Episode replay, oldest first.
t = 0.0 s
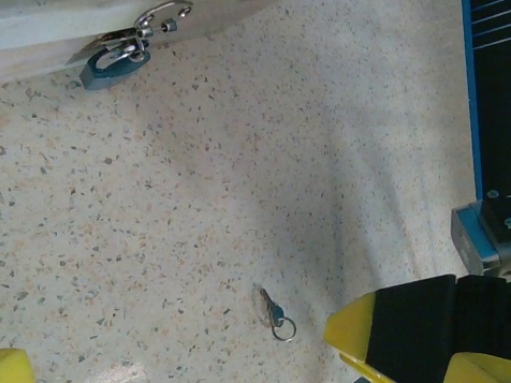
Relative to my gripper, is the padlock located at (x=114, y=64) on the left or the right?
left
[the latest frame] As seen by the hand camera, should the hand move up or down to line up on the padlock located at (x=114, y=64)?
up
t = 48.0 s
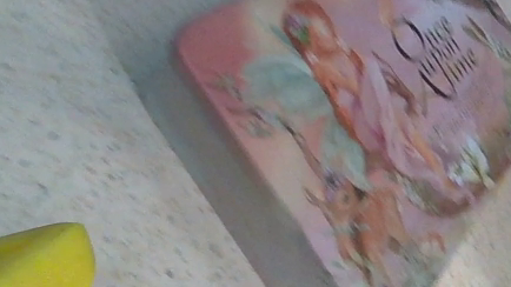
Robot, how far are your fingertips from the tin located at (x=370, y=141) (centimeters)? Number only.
15.3
